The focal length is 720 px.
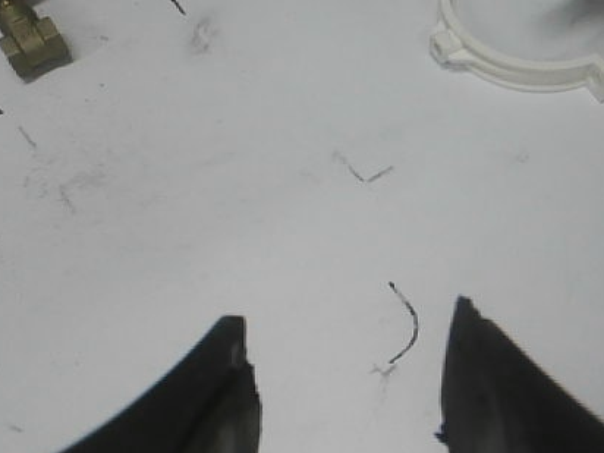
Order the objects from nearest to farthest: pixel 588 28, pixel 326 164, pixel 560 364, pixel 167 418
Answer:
pixel 167 418, pixel 560 364, pixel 326 164, pixel 588 28

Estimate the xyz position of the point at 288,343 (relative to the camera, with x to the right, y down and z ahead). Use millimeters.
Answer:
(-7, 57, 354)

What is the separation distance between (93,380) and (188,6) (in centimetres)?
24.5

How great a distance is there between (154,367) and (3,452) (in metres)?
0.074

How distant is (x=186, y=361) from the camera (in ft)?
0.342

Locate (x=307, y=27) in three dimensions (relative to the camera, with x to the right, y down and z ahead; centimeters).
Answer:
(0.3, -12.6, 45.1)

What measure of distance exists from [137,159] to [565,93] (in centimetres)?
24.9

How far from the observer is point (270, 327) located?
14.13 inches

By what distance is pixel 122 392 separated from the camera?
0.352 meters

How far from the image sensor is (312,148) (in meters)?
0.407

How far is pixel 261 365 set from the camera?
0.350 metres

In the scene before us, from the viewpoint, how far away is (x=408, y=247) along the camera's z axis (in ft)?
1.218

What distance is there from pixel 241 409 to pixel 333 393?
0.787 ft

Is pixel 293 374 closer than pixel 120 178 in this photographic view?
Yes

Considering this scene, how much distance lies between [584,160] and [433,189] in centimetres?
8.5

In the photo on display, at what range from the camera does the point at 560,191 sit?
1.237ft

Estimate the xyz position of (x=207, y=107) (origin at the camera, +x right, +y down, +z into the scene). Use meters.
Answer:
(-0.056, -0.070, 0.428)

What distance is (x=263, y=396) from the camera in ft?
1.116

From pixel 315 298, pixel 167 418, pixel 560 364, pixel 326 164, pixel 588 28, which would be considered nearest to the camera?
pixel 167 418

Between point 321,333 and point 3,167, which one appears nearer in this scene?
point 321,333

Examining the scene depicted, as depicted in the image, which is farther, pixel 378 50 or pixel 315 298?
pixel 378 50

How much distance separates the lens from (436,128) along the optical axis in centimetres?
40.5

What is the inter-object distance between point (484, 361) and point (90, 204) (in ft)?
1.100
